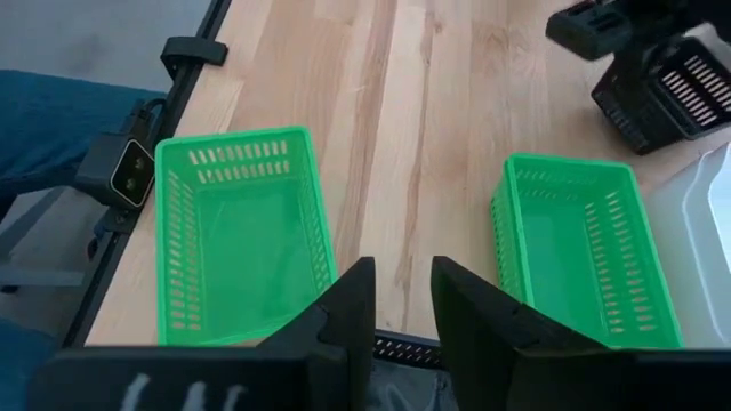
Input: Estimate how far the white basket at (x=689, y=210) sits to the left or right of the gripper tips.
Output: Right 25 centimetres
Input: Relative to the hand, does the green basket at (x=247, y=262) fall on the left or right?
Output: Left
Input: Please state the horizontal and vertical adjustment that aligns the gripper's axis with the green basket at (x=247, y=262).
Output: Left 11 centimetres, down 9 centimetres
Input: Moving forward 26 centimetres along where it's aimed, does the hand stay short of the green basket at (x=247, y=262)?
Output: No
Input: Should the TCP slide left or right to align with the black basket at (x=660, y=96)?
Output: Right
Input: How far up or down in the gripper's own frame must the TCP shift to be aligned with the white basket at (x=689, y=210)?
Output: Down 5 centimetres
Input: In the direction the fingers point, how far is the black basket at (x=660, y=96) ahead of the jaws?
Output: 26 centimetres
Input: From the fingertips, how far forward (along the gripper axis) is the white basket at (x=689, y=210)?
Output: 18 centimetres
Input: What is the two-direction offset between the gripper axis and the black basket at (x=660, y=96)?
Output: Right 26 centimetres, up 3 centimetres
